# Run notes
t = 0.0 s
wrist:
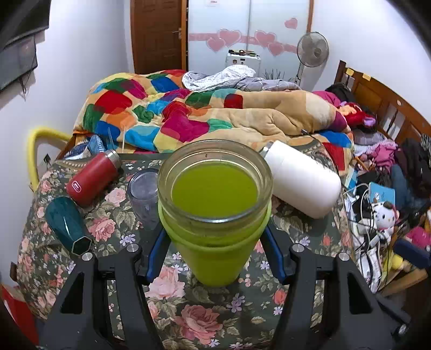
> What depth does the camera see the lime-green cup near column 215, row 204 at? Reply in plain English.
The camera sees the lime-green cup near column 215, row 204 at a depth of 8.1 centimetres.
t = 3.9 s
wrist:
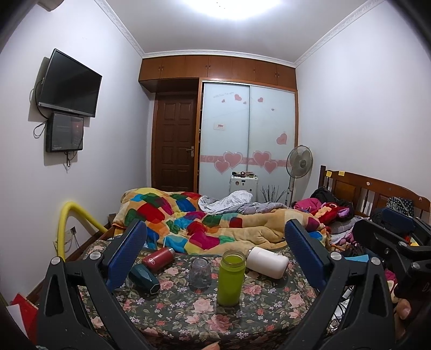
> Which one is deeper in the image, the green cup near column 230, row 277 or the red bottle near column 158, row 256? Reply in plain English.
Of the red bottle near column 158, row 256 and the green cup near column 230, row 277, the more distant from the viewpoint is the red bottle.
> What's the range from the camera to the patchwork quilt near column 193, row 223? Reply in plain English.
The patchwork quilt near column 193, row 223 lies at roughly 96.9 centimetres from the camera.
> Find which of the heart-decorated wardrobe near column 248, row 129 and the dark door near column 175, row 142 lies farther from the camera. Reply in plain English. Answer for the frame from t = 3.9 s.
Measured from the camera, the farther of the heart-decorated wardrobe near column 248, row 129 and the dark door near column 175, row 142 is the dark door.
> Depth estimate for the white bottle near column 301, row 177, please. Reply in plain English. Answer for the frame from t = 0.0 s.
The camera sees the white bottle near column 301, row 177 at a depth of 21.7 centimetres.
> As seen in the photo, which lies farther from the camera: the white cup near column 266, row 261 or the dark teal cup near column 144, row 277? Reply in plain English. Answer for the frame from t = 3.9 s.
Comparing how far the white cup near column 266, row 261 and the dark teal cup near column 144, row 277 are from the camera, the farther is the white cup.
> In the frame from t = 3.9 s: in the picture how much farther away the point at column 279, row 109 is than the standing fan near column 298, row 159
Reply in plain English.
Seen from the camera, the point at column 279, row 109 lies further off than the standing fan near column 298, row 159 by about 44.1 centimetres.
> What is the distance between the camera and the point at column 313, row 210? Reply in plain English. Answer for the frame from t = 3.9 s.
The distance between the camera and the point at column 313, row 210 comes out to 133.8 centimetres.
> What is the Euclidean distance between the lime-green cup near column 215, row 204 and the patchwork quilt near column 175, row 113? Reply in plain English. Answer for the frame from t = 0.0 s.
Straight-line distance, the lime-green cup near column 215, row 204 to the patchwork quilt near column 175, row 113: 55.0 centimetres.
